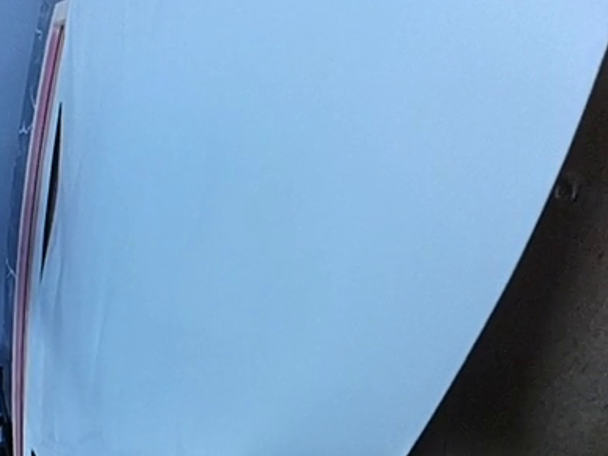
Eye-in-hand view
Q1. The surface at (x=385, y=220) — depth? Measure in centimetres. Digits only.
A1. 8.9

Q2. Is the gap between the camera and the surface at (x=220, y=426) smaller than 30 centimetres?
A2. yes

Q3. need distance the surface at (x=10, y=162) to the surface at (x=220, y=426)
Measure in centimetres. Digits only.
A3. 61.4

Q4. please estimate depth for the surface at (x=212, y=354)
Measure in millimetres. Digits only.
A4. 133

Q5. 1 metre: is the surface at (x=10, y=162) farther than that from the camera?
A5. no

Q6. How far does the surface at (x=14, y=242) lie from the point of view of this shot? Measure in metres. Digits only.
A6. 0.547

